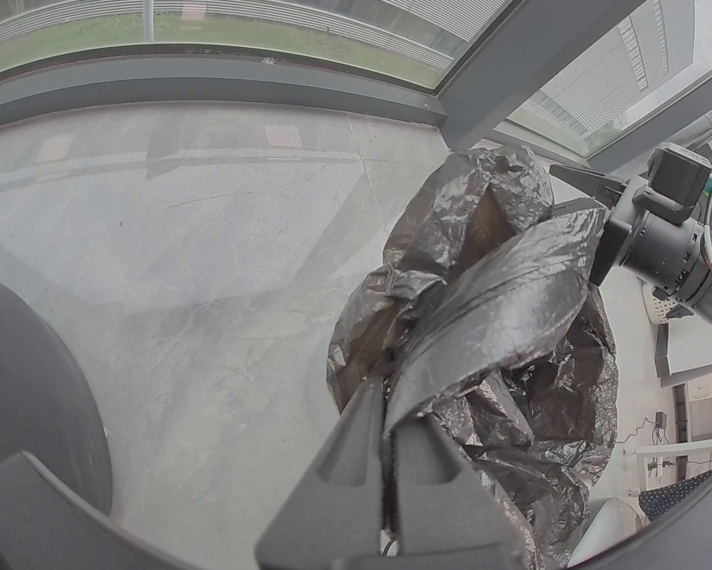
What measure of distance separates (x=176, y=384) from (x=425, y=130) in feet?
1.987

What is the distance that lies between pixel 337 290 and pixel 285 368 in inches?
4.52

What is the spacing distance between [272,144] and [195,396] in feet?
1.116

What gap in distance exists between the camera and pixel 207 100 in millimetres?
322

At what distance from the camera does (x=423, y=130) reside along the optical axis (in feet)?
1.600

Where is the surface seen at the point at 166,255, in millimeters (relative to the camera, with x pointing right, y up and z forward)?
(-221, 26, 271)

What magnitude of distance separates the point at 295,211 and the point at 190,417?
277 mm

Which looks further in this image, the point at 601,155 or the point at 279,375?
the point at 601,155

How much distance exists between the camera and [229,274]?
0.297m

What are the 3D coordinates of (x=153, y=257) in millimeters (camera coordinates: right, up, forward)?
(-235, 24, 265)

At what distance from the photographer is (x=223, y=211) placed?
1.008 ft

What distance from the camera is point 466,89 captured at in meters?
0.406

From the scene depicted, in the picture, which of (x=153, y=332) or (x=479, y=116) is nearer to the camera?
(x=153, y=332)

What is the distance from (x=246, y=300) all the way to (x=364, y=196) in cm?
22.4

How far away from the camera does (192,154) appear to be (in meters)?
0.303

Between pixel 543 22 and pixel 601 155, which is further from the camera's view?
pixel 601 155

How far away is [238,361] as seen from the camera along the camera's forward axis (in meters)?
0.282

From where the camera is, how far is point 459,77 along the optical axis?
0.407 metres

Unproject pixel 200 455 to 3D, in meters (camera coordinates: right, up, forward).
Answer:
(-0.168, -0.186, 0.241)

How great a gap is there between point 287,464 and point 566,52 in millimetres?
736

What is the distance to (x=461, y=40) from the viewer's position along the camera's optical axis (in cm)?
36.3

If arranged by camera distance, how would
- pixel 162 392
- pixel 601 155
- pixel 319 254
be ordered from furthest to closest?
pixel 601 155, pixel 319 254, pixel 162 392

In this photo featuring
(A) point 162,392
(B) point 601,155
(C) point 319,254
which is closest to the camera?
(A) point 162,392
